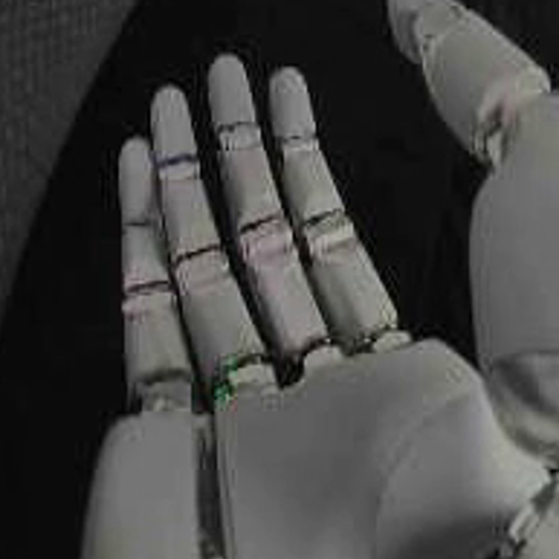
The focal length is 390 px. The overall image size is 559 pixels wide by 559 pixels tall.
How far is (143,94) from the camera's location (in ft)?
0.858

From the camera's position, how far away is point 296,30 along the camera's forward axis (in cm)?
26.6

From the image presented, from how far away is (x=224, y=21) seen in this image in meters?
0.266

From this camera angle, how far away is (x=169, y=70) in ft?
0.868
